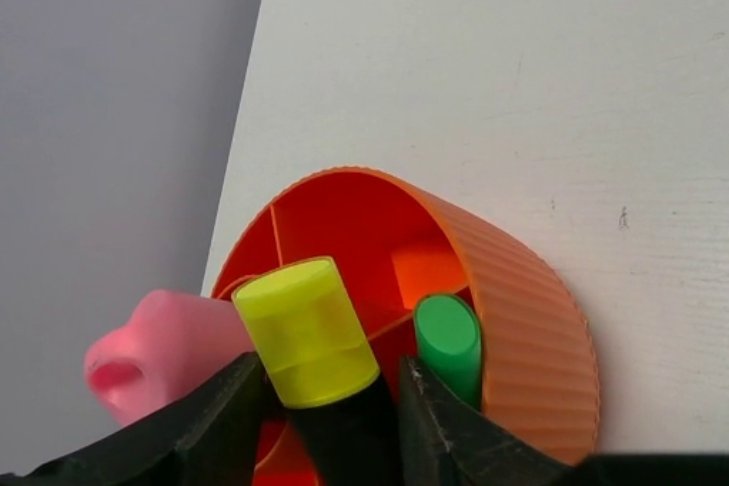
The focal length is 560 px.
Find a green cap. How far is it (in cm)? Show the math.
Position in the image: (447, 322)
Endpoints: (418, 352), (481, 352)
Apparent size = 481 - 418 = 63 px
Real size: about 1.6 cm
Depth = focal length * real size / apparent size = 560 * 1.6 / 63 = 14.2 cm
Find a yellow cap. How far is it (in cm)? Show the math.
Position in the image: (297, 312)
Endpoints: (278, 270), (335, 401)
Apparent size = sqrt((335 - 278)^2 + (401 - 270)^2) = 143 px
Real size: about 3.4 cm
Depth = focal length * real size / apparent size = 560 * 3.4 / 143 = 13.3 cm
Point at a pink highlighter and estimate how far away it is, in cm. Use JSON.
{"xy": [180, 337], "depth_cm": 14.5}
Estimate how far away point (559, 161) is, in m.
0.238
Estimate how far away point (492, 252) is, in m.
0.170
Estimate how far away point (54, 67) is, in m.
0.402
